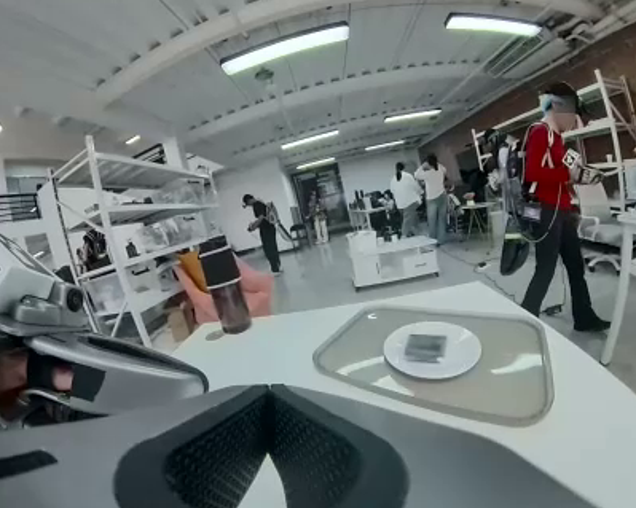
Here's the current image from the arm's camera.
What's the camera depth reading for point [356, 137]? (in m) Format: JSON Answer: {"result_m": 5.30}
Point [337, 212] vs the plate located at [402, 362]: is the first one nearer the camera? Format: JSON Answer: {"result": false}
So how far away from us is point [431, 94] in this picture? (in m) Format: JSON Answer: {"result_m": 4.36}
